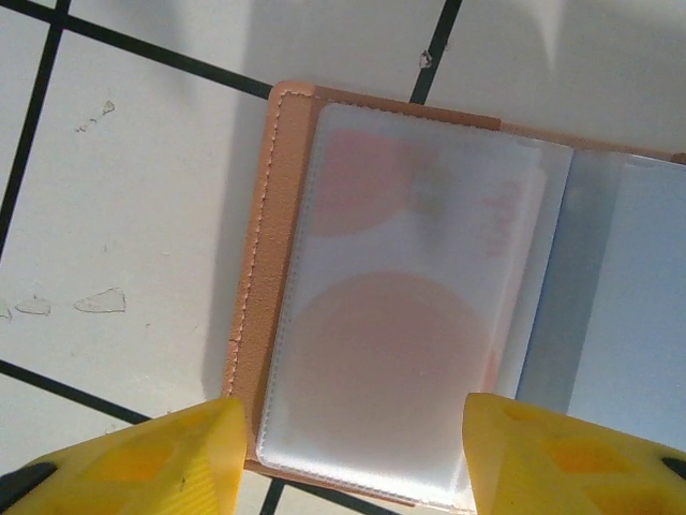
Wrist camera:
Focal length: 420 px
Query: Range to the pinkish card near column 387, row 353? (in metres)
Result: 0.108 m.
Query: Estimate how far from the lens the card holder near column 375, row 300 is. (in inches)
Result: 4.2 in.
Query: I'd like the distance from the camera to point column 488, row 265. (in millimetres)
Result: 105 mm.
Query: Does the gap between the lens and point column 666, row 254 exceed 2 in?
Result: Yes.
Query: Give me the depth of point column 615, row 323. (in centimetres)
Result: 10.3 cm.
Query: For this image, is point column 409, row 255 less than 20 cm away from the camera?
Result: Yes.
